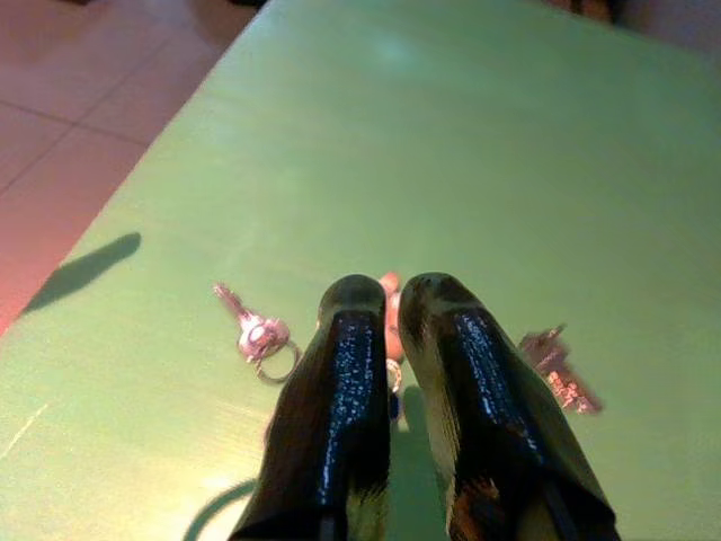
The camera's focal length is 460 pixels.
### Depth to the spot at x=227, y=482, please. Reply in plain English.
From the lens, the spot at x=227, y=482 is about 19.2 cm away.

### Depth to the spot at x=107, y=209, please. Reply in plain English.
From the lens, the spot at x=107, y=209 is about 26.7 cm away.

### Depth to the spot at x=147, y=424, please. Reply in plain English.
From the lens, the spot at x=147, y=424 is about 20.2 cm away.

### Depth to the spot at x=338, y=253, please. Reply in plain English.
From the lens, the spot at x=338, y=253 is about 26.8 cm away.

